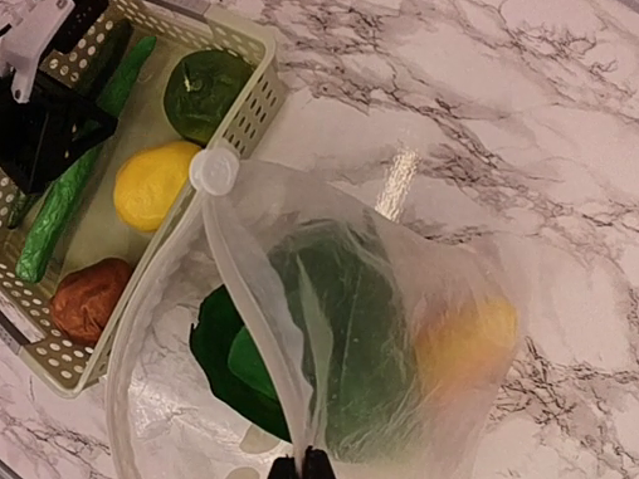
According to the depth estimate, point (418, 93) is 12.9 inches from the camera.
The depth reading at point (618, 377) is 11.6 inches.
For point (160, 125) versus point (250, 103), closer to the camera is point (250, 103).
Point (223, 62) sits 11.5 inches from the camera.
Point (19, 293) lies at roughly 12.4 inches from the camera.
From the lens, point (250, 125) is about 12.0 inches away.
